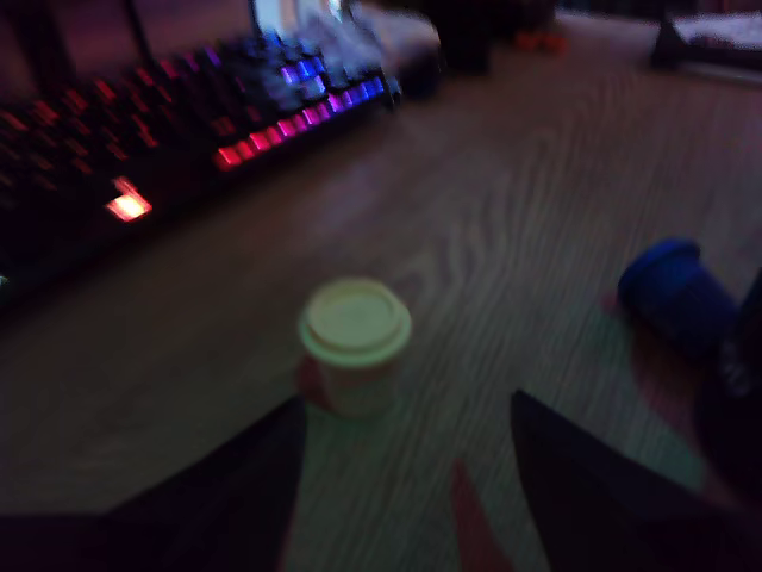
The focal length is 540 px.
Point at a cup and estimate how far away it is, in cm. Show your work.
Pixel: (355, 327)
Endpoints: (335, 281), (390, 405)
Size in pixels = sqrt((390 - 335)^2 + (405 - 281)^2) = 136 px
Physical size ≈ 4.9 cm
Depth = focal length * physical size / size in pixels = 540 * 4.9 / 136 = 19.5 cm
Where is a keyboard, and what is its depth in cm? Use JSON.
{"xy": [104, 157], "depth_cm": 28.1}
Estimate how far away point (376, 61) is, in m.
0.419
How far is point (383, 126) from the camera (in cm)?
39.4
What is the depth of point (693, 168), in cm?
33.1
